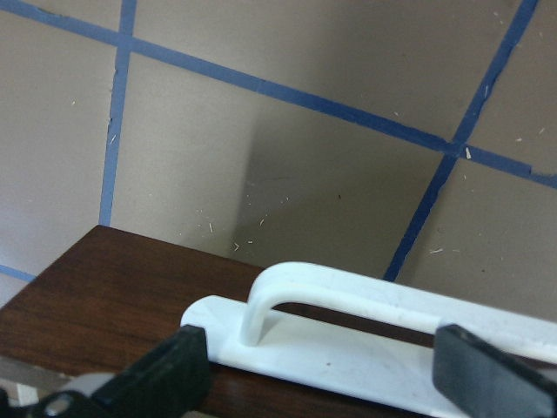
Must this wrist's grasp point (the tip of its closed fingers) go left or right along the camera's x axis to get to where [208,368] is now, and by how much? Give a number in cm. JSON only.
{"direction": "left", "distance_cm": 3.8}

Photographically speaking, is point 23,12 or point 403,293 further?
point 23,12

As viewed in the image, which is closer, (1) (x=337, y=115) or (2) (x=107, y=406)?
(2) (x=107, y=406)

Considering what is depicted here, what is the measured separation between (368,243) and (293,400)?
188 millimetres

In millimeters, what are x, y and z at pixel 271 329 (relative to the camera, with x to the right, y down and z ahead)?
(-6, 48, 159)

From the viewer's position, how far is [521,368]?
96 millimetres

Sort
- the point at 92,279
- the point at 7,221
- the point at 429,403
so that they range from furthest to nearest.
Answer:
the point at 7,221 > the point at 92,279 > the point at 429,403

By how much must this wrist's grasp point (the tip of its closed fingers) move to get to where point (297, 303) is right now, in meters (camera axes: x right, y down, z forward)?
(-0.006, 0.005, 0.026)

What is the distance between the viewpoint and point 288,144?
0.295 m

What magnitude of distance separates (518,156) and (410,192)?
74mm

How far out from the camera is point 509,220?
0.296 m

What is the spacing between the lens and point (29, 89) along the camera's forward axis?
304mm

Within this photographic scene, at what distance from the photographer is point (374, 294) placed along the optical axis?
0.142 meters

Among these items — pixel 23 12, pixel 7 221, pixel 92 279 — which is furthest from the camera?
pixel 7 221

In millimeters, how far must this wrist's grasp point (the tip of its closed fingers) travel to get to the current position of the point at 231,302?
34

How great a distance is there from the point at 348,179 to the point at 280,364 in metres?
0.177

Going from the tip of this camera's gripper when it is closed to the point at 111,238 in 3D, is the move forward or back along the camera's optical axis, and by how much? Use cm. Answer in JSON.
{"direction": "forward", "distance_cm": 5.9}

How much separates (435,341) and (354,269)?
0.201 metres

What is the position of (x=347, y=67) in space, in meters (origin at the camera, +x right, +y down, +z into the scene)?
(0.041, -0.093, 0.268)

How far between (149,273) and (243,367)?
0.243ft

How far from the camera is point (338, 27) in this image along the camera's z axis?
10.17 inches

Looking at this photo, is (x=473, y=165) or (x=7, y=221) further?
(x=7, y=221)

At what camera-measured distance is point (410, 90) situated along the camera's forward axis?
0.268m

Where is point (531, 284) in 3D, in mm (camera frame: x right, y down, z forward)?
(191, 59, 315)

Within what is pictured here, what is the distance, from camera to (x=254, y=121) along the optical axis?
0.955 feet

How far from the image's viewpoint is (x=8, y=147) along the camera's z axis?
1.074 feet

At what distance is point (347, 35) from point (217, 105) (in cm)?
10.1
